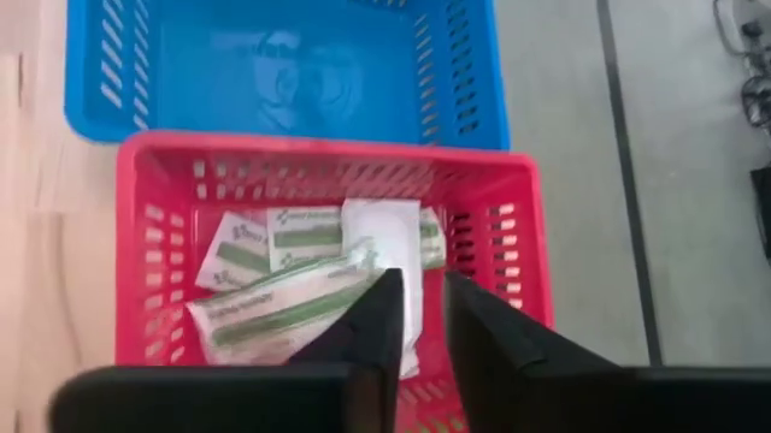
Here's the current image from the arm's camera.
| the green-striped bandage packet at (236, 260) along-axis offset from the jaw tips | 53 millimetres. |
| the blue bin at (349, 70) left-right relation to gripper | Left. |
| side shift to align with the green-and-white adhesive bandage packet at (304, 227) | 48 millimetres left. |
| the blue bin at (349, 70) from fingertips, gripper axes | 30 millimetres left, then 56 millimetres up, then 119 millimetres forward. |
